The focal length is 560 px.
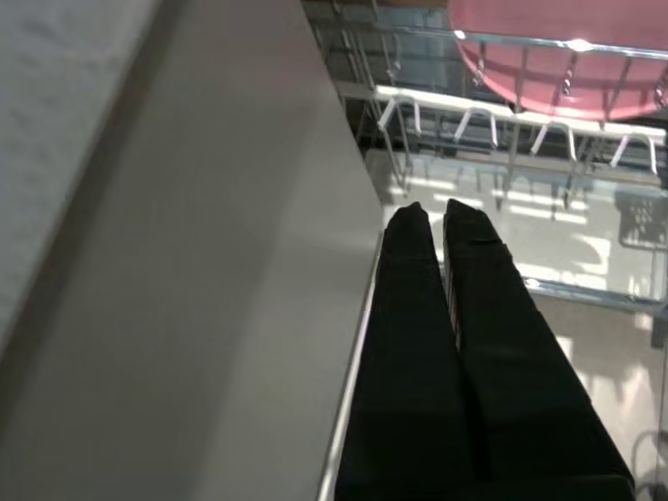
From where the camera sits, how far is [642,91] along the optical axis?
1.394ft

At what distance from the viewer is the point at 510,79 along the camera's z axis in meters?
0.454

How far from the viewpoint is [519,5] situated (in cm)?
43.9

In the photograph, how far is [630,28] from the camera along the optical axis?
1.376ft

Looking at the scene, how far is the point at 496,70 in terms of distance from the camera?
0.451 m

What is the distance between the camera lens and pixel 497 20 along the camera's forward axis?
44.2 cm

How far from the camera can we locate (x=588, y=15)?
0.431m
